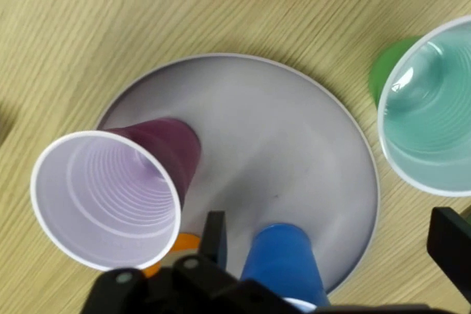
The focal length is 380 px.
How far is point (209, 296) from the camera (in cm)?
9.7
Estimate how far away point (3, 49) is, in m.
0.318
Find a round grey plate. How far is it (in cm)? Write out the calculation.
Position in the image: (286, 171)
Edge pixels: (176, 61), (348, 275)
Size in the image = √((348 − 176)² + (275 − 61)²) = 275 px
Real size ≈ 25.1 cm
Depth = focal length × real size / size in the image = 380 × 25.1 / 275 = 34.7 cm
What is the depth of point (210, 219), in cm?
15.0
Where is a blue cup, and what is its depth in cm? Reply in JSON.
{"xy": [279, 264], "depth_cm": 27.8}
